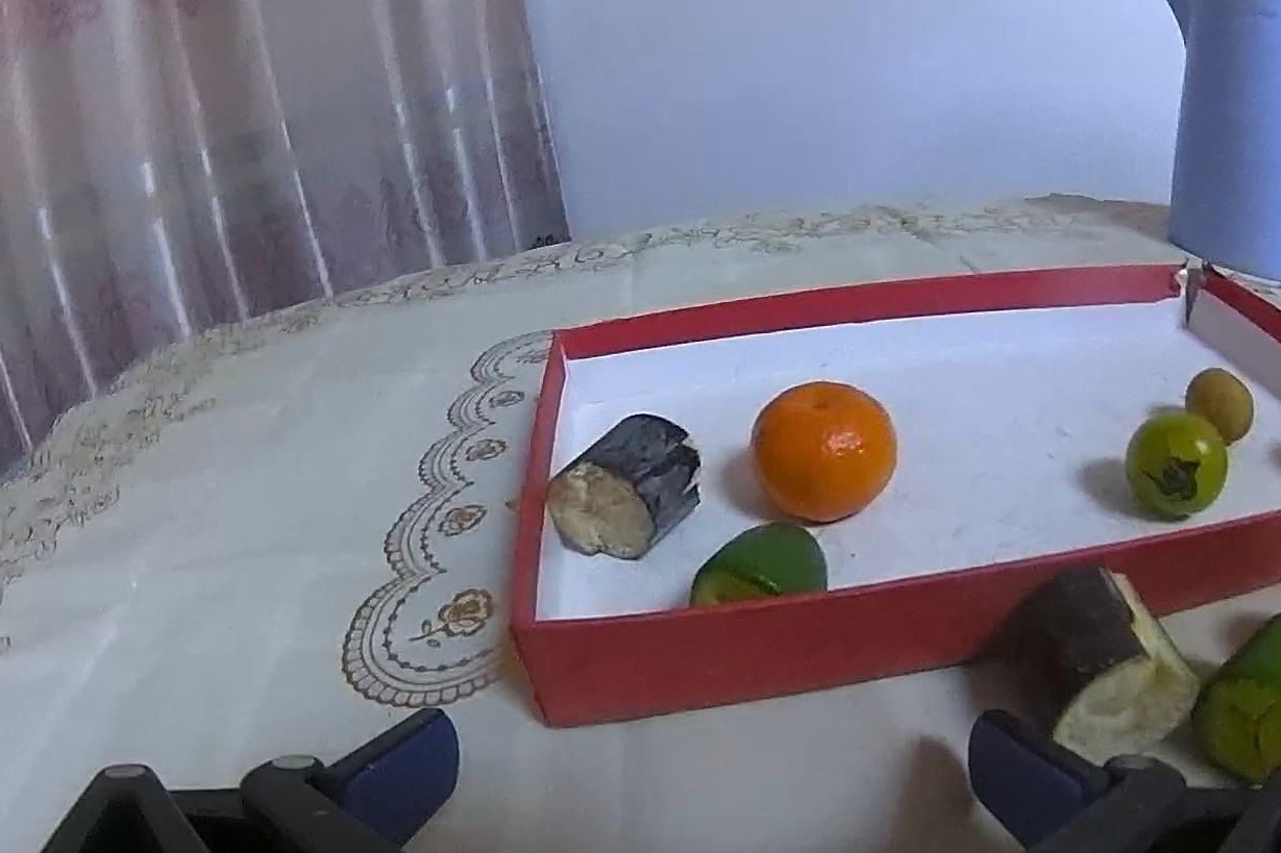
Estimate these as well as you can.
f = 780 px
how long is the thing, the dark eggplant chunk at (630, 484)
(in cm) Around 4.7 cm long.
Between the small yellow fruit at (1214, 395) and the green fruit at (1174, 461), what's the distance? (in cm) My estimate is 6.7 cm.
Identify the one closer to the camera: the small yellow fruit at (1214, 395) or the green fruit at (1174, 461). That's the green fruit.
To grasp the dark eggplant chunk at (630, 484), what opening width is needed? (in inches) 1.3 in, roughly.
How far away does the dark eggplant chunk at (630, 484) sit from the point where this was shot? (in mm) Approximately 209 mm.
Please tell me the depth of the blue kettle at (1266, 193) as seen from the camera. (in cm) The blue kettle at (1266, 193) sits about 40.7 cm away.
